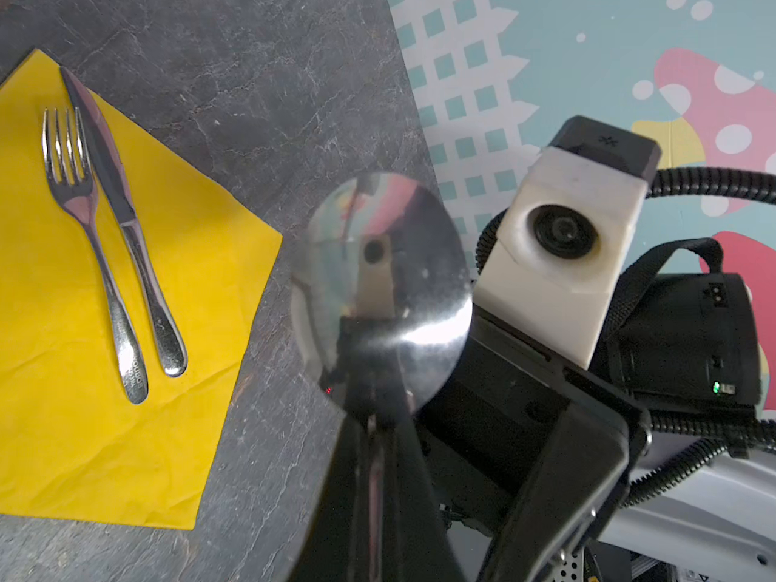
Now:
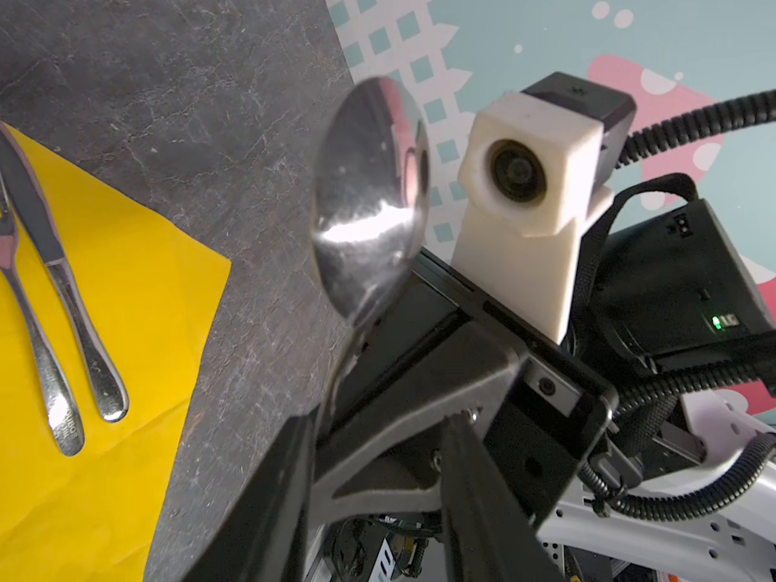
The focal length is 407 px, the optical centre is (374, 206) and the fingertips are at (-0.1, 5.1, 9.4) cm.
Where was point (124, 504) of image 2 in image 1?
[180, 452]
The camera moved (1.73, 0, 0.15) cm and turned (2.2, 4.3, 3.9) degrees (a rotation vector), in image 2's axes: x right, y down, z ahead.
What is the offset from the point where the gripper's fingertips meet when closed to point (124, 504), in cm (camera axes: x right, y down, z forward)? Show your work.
Same point in image 1: (180, 452)
Lens distortion: small
With the camera's turn undone = (180, 452) rotated by (-2.2, -4.3, -3.9) degrees = (155, 499)
Shift in x = 155 - 124 = 31 px
Pixels from centre = 155 - 374 = -219 px
Depth = (focal length · move right - pixels from centre · move ahead) / shift = (407 · 1.73 - (-219) · 0.15) / 31 = (704.11 - (-32.85)) / 31 = 736.96 / 31 = 23.8 cm
Right of the camera ≈ -14.7 cm
Down from the camera ≈ 16.3 cm
From the fingertips = (right, down, depth) - fingertips = (-14.7, 16.3, 23.8) - (-0.1, 5.1, 9.4) = (-14.6, 11.2, 14.4) cm
Between the fingers? no
